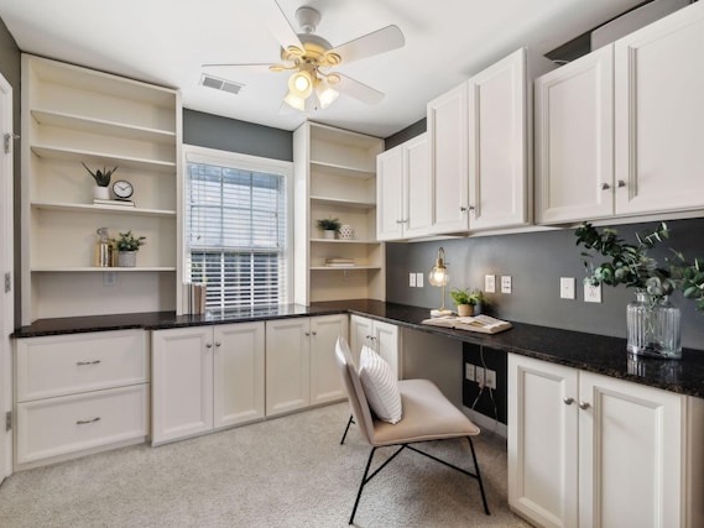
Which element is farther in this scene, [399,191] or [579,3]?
[399,191]

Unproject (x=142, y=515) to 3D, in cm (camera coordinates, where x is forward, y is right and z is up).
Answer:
(175, -101, -121)

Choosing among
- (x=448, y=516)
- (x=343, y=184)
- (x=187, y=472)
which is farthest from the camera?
(x=343, y=184)

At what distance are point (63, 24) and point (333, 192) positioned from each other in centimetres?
230

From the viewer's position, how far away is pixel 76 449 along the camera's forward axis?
7.23ft

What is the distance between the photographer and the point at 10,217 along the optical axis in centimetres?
208

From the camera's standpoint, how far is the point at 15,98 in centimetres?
219

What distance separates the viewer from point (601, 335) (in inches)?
77.0

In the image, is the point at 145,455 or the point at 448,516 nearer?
the point at 448,516

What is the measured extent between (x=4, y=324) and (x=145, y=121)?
5.65 ft

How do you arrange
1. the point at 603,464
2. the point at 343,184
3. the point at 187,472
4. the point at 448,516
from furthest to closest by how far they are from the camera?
the point at 343,184 > the point at 187,472 > the point at 448,516 > the point at 603,464

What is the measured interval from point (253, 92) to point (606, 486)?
308 cm

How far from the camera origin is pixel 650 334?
5.01ft

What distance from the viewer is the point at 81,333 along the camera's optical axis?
87.4 inches

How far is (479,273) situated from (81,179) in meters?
3.01

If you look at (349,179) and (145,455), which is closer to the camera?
(145,455)

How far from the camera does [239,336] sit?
265cm

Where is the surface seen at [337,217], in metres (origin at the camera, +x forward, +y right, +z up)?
(3.74, -0.15, 0.49)

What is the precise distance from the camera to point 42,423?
84.0 inches

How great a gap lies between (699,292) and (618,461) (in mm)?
690

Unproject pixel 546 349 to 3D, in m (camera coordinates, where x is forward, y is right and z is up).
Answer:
(1.68, 0.89, -0.39)

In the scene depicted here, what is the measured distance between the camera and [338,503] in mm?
1826

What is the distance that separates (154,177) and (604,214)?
120 inches
